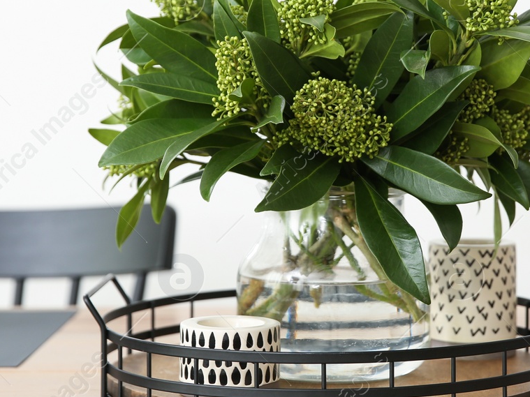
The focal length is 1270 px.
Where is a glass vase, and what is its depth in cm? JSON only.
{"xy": [330, 291], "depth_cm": 93.7}
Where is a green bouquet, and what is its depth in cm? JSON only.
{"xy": [341, 79], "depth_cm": 93.6}
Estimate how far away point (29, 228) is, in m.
1.615
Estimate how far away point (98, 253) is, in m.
1.591
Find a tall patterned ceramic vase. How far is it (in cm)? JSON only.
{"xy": [472, 292], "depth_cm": 106.3}
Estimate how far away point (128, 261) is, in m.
1.580
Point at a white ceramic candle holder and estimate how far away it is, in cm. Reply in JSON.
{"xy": [233, 341], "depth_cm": 91.1}
